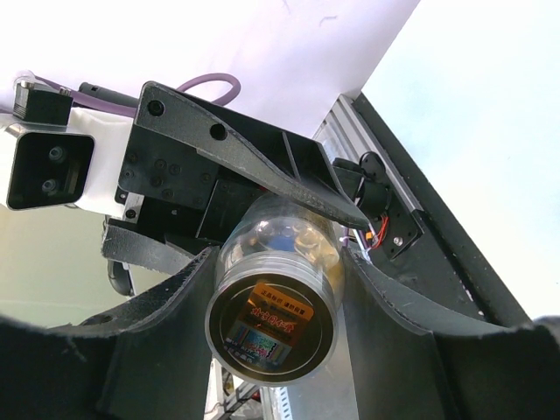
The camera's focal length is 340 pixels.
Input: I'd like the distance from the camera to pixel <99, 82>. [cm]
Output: 66.2 centimetres from the camera.
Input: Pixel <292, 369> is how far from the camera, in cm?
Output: It's roughly 11.3 centimetres from the lens.
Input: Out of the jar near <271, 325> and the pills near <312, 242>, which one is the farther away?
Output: The pills sits farther back.
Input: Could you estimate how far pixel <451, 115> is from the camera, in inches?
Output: Somewhere near 19.8 inches.
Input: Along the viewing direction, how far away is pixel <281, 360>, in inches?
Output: Around 4.4 inches.
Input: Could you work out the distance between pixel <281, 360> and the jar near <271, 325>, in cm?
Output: Approximately 1.3 centimetres.
